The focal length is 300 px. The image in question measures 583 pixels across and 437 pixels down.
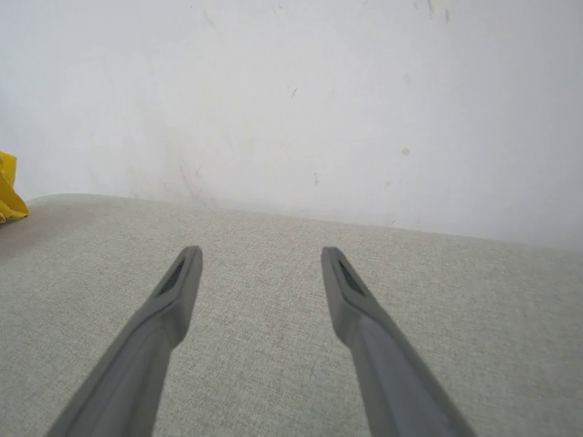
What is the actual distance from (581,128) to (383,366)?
0.43 m

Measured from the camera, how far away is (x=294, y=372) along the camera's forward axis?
16.8cm

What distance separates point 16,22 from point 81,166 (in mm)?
312

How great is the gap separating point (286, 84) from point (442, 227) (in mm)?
307

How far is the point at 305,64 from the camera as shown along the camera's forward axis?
1.320 feet

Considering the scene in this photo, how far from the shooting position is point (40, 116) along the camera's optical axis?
25.19 inches

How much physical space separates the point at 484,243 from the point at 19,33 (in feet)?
2.85

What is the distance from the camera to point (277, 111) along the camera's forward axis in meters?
0.45

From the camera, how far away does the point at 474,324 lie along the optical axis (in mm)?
199

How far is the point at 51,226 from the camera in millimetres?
366

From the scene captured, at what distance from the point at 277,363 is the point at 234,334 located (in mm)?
35

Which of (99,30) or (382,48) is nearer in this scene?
(382,48)

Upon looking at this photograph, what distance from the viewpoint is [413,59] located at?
1.188 feet

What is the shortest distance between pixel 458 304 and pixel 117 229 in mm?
349

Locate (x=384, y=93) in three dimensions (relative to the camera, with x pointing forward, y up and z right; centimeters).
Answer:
(39.2, 15.9, 11.8)

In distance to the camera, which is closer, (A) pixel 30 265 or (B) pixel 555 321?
(B) pixel 555 321

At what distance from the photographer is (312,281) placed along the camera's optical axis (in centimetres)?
24.0

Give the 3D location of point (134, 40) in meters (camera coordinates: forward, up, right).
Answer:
(0.466, 0.295, -0.259)

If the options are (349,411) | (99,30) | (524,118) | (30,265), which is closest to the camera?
(349,411)

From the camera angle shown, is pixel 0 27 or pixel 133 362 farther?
pixel 0 27

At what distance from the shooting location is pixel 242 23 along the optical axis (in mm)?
402

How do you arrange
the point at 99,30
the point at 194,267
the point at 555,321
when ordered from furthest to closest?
1. the point at 99,30
2. the point at 555,321
3. the point at 194,267

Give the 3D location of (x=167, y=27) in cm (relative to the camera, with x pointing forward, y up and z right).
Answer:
(43.7, 29.4, -18.9)
